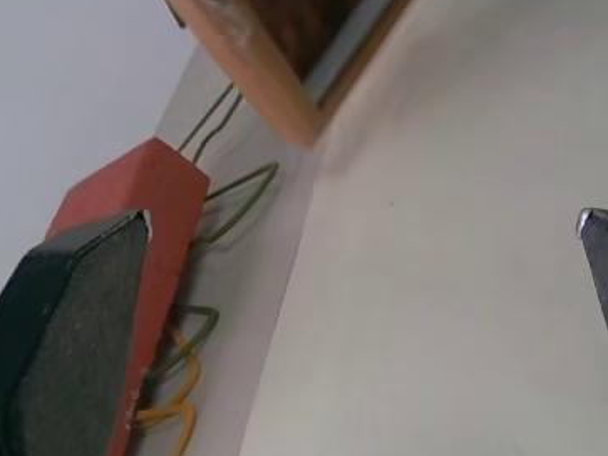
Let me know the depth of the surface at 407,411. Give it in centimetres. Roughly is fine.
Estimated at 21 cm.
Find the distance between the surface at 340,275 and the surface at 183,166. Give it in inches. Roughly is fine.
I get 7 in.
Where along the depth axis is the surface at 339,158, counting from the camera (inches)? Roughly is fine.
Roughly 14 in.
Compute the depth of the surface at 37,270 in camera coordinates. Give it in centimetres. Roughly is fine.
7 cm from the camera.
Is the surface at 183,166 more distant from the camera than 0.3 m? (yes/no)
yes
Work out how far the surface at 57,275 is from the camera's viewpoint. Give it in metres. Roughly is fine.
It's about 0.07 m away.
